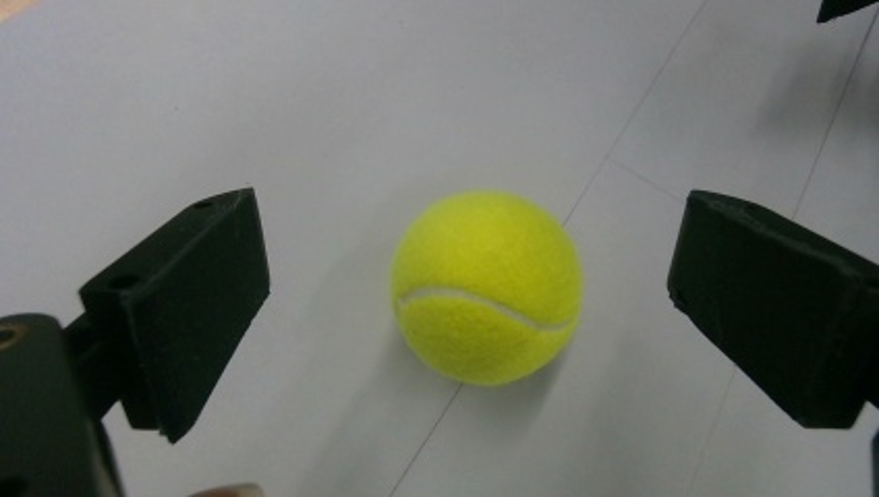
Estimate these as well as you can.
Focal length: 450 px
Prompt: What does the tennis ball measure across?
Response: 6.0 cm.

